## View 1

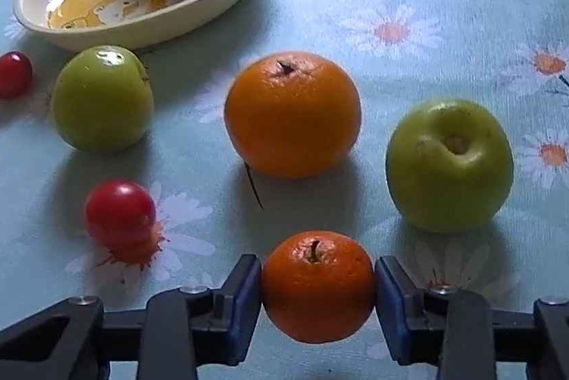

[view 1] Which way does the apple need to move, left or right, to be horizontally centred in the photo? Left.
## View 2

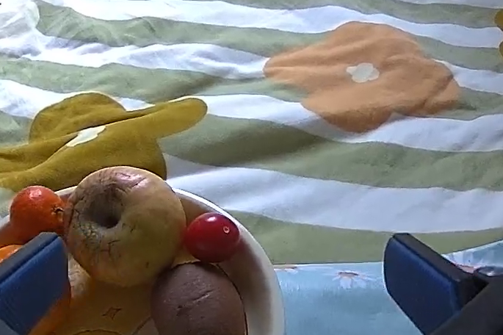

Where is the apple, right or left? Left.
